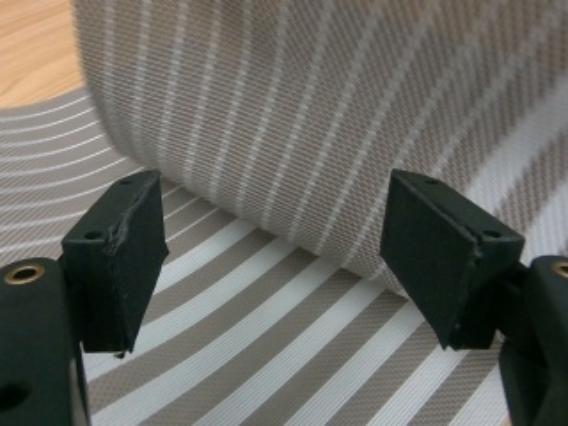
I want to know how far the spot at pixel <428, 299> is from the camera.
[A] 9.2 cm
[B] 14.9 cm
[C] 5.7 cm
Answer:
A
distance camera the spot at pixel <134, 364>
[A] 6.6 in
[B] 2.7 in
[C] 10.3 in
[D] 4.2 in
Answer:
A
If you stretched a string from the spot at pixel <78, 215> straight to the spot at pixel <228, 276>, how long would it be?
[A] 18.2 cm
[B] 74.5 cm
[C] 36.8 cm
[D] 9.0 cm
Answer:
D
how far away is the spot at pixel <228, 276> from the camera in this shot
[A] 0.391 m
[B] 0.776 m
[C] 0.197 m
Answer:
C
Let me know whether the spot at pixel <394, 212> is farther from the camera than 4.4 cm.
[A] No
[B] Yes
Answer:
B
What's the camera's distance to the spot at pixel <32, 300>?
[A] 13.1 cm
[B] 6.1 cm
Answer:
B
